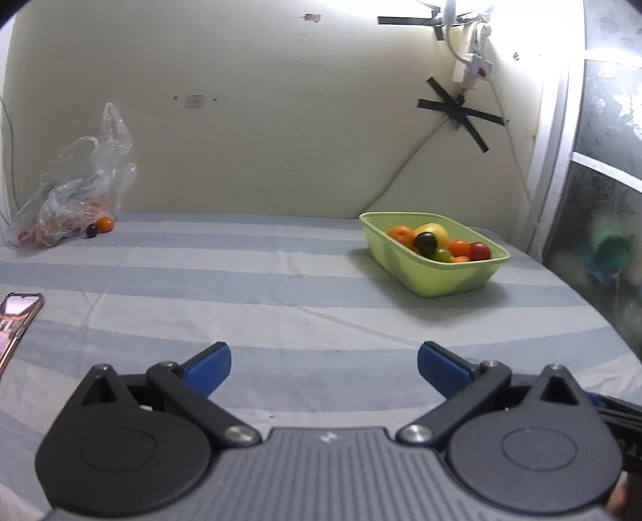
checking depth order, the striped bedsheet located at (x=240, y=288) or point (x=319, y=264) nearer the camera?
striped bedsheet located at (x=240, y=288)

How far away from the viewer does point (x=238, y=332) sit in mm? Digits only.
253

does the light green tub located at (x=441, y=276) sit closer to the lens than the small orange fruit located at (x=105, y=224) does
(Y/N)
Y

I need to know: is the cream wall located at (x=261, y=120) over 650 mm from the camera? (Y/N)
N

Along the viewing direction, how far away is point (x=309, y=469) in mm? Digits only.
50

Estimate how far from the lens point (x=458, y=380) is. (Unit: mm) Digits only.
98

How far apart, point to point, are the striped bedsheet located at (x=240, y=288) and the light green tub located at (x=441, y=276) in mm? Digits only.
214

